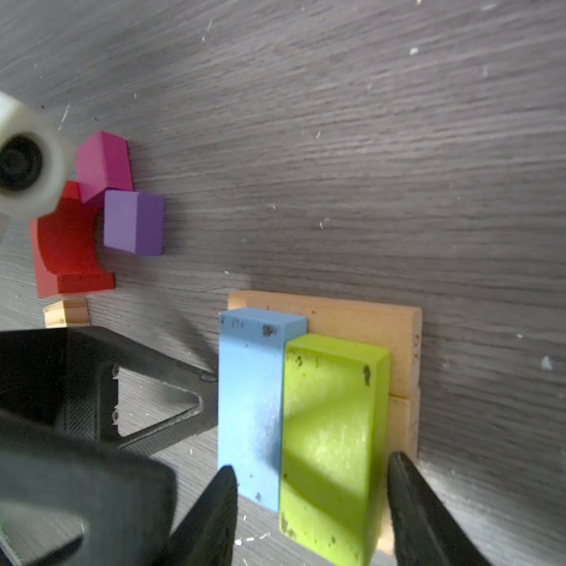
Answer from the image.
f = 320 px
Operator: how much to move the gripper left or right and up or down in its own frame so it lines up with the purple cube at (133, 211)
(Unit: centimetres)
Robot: left: 8.8 cm / up: 4.7 cm
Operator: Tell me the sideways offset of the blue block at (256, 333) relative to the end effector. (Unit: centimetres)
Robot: left: 1.8 cm
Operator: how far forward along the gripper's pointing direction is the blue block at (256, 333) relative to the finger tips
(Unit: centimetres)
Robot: 2.5 cm
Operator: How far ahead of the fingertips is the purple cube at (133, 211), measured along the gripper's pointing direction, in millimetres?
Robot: 94 mm
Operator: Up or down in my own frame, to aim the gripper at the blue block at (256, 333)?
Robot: up
